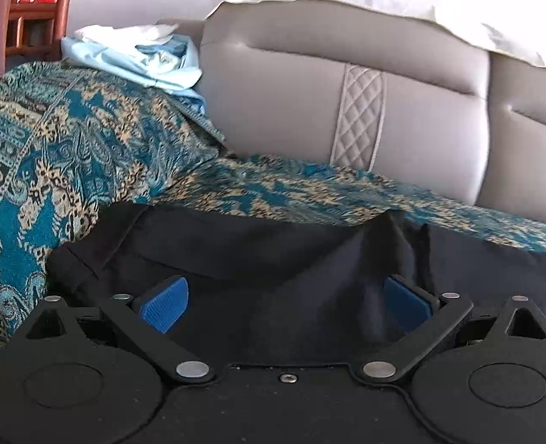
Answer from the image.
Input: distance from camera to the surface at (311,219), in centimeters? Digits only.
Output: 41.4
Input: Depth of the surface at (25,228) from the viewer, in centimeters? Digits only.
Output: 22.4
Input: Is it the surface at (512,234) or the surface at (50,189) that's farther from the camera?
Output: surface at (512,234)
Input: Would you say the surface at (330,239) lies more than 40cm from where the camera is? Yes or no?
Output: No.
Input: Tell me the distance from the viewpoint to the surface at (374,242). Give it in centimeters. Digits only.
Output: 34.1
Input: Say the depth of the surface at (320,24). Give it in centimeters. Digits only.
Output: 57.7
